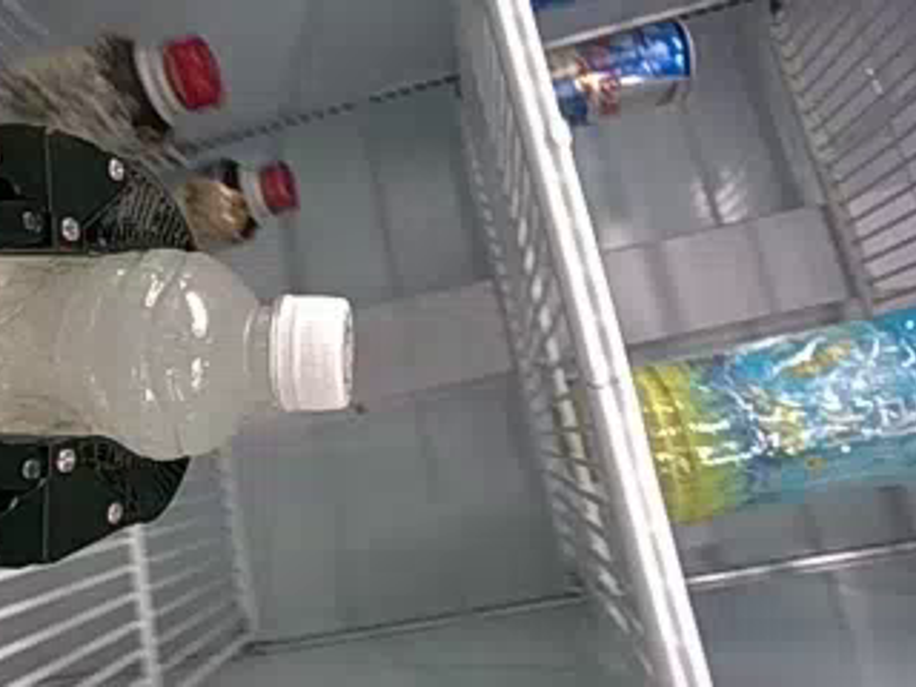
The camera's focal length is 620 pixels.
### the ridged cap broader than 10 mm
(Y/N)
Y

